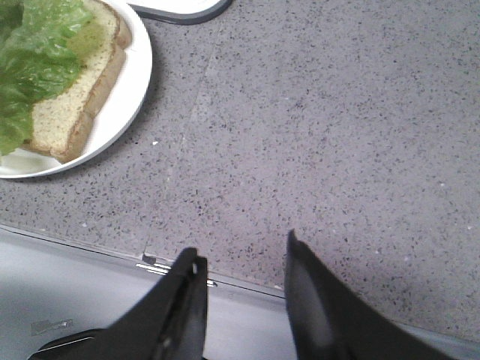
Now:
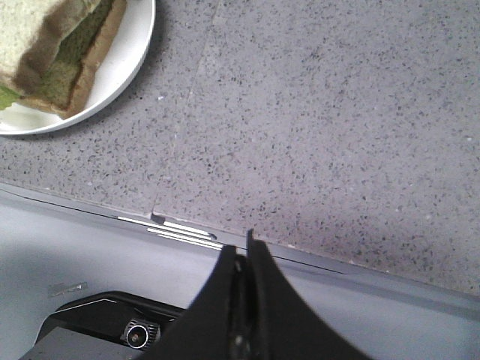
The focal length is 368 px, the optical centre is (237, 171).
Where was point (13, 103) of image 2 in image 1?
[17, 149]
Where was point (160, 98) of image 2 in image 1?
[154, 143]
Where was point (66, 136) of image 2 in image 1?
[63, 178]
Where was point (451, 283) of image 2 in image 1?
[430, 324]
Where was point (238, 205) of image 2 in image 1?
[226, 246]
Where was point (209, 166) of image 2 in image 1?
[200, 208]
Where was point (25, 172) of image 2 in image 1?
[21, 213]
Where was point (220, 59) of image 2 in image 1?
[211, 107]
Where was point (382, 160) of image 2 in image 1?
[363, 204]
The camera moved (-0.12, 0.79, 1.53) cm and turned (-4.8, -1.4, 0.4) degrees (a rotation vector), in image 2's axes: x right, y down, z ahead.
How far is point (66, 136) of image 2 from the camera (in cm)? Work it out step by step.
Same point in image 1: (63, 178)
Lens distortion: small
Corrected for the turn = (63, 178) rotated by (4.8, 1.4, -0.4) degrees = (74, 148)
Disparity in y = 148 − 136 = 12 px
Pixels from centre = 148 − 171 = -23 px
Depth = (focal length × move down − pixels from centre × move ahead) / disparity = (368 × 0.79 − (-23) × 1.53) / 12 = (290.72 − (-35.19)) / 12 = 325.91 / 12 = 27.2 cm
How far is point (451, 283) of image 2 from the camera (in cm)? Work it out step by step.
Same point in image 1: (430, 324)
Lens distortion: small
Corrected for the turn = (430, 324) rotated by (4.8, 1.4, -0.4) degrees = (436, 289)
Disparity in x = 436 − 451 = -15 px
Pixels from centre = 436 − 237 = 199 px
Depth = (focal length × move right − pixels from centre × move ahead) / disparity = (368 × (-0.12) − 199 × 1.53) / (-15) = (-44.16 − 304.47) / (-15) = -348.63 / (-15) = 23.2 cm
